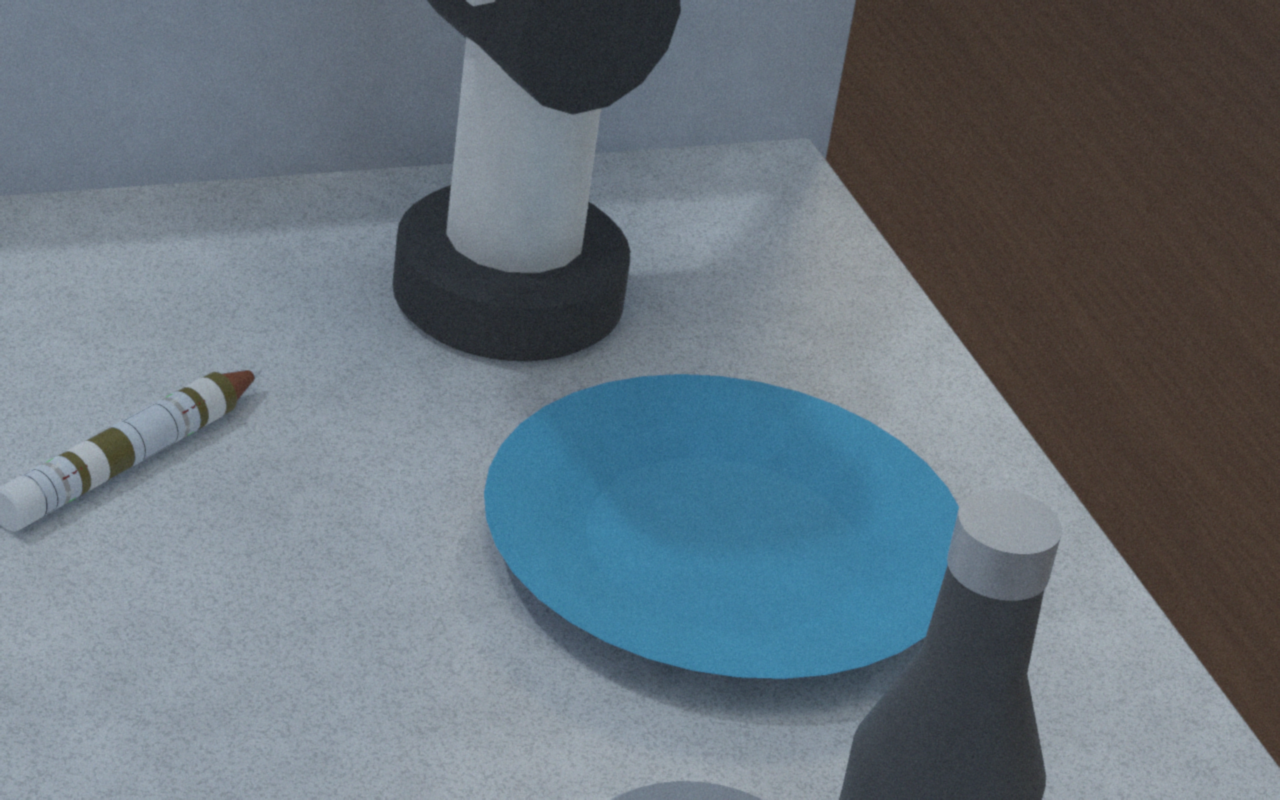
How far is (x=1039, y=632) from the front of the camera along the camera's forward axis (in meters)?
1.142

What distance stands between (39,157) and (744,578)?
403 millimetres

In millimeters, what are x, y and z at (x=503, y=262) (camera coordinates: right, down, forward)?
(-60, -60, 1244)

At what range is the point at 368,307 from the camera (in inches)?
50.09

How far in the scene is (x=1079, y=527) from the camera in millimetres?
1204

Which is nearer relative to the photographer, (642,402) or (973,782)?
(973,782)

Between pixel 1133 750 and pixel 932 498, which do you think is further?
pixel 932 498

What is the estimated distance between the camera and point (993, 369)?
2.804 meters

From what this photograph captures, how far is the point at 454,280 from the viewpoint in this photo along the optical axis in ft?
4.053

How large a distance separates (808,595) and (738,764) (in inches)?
4.10

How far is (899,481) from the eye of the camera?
3.906 feet

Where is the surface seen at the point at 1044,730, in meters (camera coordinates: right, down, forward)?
(0.156, 0.128, 1.093)

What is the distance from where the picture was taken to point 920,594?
113.0cm

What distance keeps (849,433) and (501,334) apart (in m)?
0.159

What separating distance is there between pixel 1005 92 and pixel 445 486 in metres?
2.209

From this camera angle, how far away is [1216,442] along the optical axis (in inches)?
108.22

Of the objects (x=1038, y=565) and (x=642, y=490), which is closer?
(x=1038, y=565)
